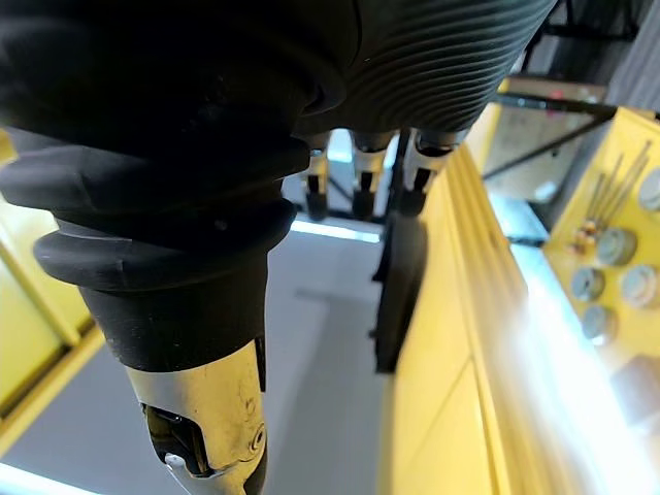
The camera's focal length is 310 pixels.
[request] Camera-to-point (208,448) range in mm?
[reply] 71 millimeters
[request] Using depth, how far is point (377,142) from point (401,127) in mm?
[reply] 38 millimeters
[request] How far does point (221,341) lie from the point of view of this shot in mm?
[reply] 63 millimeters
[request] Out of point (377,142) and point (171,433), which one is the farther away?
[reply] point (377,142)
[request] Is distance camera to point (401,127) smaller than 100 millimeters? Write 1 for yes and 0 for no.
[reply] 1
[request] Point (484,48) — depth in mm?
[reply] 62 millimeters
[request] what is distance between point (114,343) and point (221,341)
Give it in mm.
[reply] 19 millimeters
